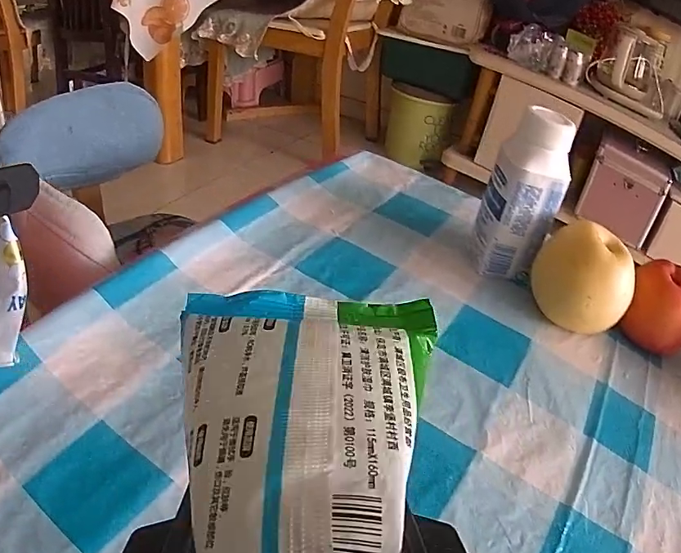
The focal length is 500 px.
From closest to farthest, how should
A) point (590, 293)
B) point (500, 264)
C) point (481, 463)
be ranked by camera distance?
point (481, 463)
point (590, 293)
point (500, 264)

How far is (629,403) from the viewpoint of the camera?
30.4 cm

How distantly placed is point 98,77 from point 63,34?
0.22 metres

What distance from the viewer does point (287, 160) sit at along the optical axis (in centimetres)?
153.5

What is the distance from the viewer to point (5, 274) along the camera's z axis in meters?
0.17

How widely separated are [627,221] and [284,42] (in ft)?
3.40

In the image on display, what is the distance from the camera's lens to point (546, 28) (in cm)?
121.3

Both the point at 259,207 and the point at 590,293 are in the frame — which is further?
the point at 259,207

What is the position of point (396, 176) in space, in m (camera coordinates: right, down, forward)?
(0.058, -0.103, 0.503)

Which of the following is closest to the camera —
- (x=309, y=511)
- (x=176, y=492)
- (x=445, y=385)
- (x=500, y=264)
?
(x=309, y=511)

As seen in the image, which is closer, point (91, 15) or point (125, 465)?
point (125, 465)

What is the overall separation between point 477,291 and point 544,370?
8.2 centimetres

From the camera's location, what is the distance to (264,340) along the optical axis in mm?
117

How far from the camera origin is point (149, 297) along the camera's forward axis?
305 mm

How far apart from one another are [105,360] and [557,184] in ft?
1.05

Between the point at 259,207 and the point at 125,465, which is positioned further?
the point at 259,207

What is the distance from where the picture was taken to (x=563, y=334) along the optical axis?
0.35m

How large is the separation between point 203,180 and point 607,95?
1.16 metres

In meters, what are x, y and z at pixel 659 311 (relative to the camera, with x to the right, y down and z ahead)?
(0.243, 0.017, 0.325)

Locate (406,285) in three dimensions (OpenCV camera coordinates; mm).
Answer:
(48, 6, 359)

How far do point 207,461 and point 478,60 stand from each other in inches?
54.64

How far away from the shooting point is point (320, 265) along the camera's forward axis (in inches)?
14.23

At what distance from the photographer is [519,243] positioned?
36.3 cm
